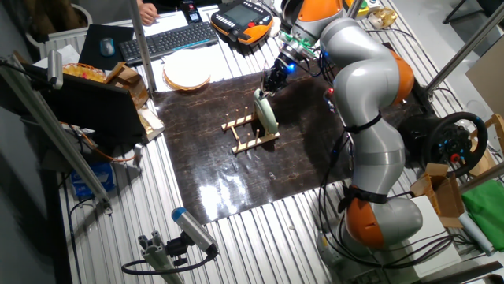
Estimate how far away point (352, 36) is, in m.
1.03
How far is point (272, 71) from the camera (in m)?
1.28
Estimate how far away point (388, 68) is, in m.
0.93
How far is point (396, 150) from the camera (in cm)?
94.8
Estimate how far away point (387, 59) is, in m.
0.96
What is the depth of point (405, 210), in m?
0.98
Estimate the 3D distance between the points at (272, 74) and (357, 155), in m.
0.46
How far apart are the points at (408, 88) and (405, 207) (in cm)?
32.6
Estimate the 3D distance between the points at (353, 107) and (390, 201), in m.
0.29
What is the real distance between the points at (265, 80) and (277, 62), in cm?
7.4
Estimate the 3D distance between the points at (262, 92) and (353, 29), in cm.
40.9
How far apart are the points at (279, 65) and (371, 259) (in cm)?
71.9
